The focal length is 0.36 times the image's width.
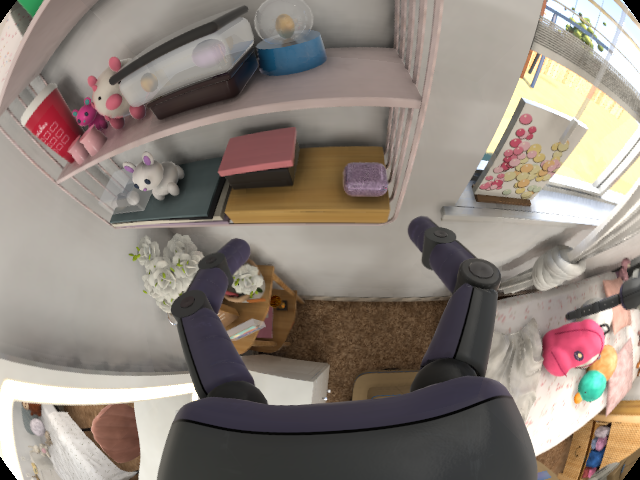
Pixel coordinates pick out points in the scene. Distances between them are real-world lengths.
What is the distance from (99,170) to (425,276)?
131.6 cm

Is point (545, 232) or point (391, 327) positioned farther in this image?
point (391, 327)

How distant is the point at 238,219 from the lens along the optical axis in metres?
0.35

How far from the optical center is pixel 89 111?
7.72 inches

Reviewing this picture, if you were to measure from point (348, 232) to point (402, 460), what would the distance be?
0.65 m

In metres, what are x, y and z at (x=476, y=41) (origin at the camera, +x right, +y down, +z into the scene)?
(0.194, -0.245, 0.165)

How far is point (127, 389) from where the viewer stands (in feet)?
1.25

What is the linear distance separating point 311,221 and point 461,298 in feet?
0.92

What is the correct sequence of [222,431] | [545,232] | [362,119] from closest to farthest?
[222,431] < [362,119] < [545,232]

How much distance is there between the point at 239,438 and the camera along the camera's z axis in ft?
0.10

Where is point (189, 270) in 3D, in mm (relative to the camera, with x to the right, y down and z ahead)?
(-357, 83, 565)

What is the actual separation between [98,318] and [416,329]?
170.5 centimetres

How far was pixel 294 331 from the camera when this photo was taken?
1558mm

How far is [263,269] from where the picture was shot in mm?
950

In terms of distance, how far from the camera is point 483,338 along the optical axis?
0.172 ft

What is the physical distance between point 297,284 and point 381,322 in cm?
67.4

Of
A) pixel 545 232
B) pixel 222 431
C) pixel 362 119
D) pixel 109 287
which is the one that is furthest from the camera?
pixel 545 232

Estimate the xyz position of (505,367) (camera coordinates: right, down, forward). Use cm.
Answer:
(84.1, 57.8, 70.5)

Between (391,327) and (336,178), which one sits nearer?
(336,178)

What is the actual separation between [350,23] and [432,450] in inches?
12.80

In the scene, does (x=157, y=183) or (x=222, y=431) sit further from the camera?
(x=157, y=183)

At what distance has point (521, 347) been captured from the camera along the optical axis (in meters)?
0.72

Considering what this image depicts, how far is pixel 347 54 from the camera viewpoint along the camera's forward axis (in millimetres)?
199
